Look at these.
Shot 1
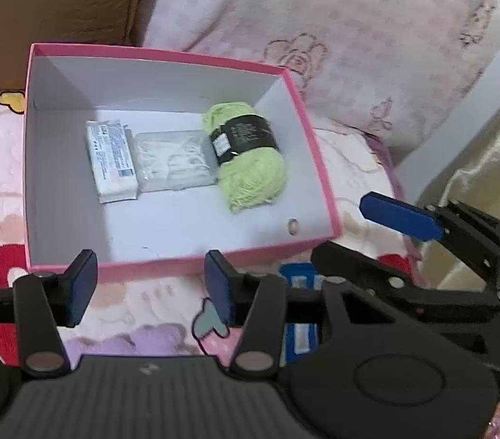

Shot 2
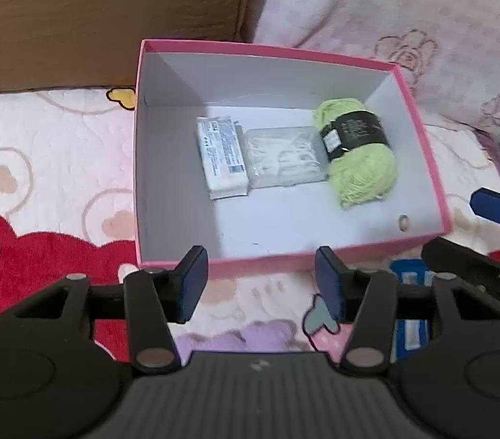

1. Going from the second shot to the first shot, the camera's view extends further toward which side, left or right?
right
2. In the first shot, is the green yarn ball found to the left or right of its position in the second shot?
left
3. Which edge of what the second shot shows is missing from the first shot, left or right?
left
